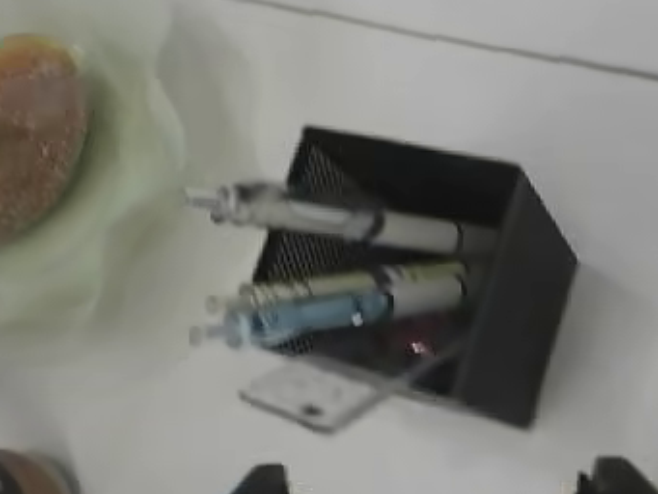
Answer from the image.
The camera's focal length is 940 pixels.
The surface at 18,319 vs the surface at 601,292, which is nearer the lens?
The surface at 601,292.
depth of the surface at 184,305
423 millimetres.
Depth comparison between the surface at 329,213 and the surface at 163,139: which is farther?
The surface at 163,139.
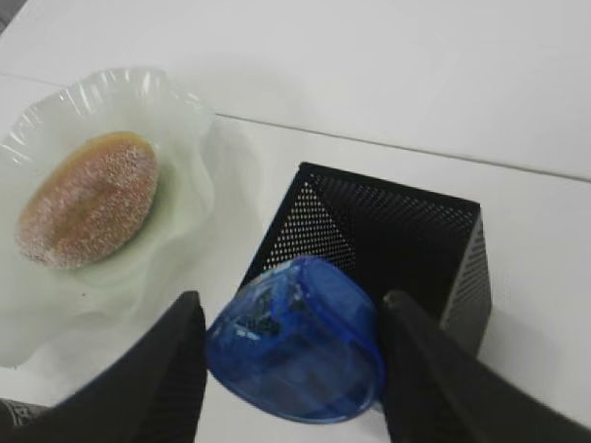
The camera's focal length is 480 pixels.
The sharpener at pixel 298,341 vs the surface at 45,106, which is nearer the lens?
The sharpener at pixel 298,341.
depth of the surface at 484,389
76 millimetres.
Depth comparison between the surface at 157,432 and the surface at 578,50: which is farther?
The surface at 578,50.
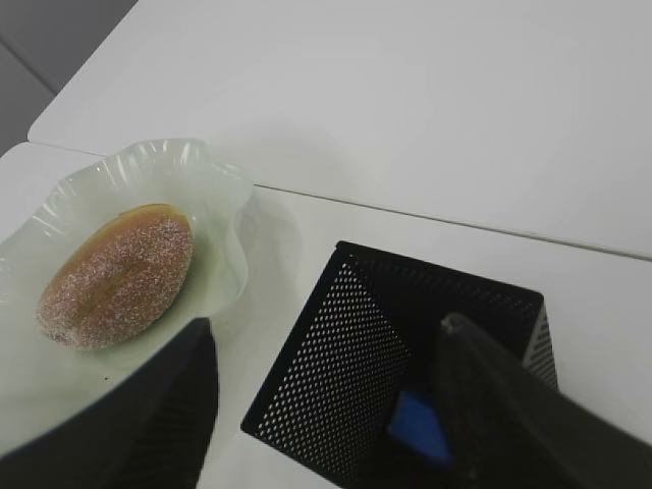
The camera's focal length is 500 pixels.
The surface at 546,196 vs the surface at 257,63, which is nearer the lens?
The surface at 546,196.
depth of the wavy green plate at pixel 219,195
344 millimetres.
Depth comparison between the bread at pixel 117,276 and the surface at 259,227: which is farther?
The surface at 259,227.
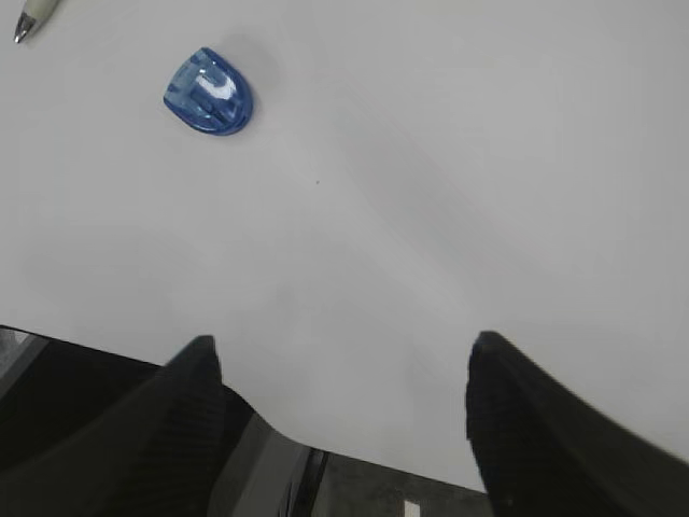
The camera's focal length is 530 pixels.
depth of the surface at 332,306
289 millimetres.
